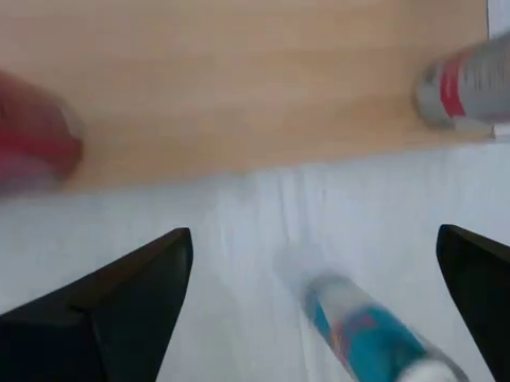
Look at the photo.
How far does the TCP still need to travel forward to reach the level of the red can, in cm?
~3.9 cm
Relative to the gripper, how far over to the left or right is the red can, in cm?
11.9 cm left
From the camera's perspective on the wrist, up or down to point at the red can?
up
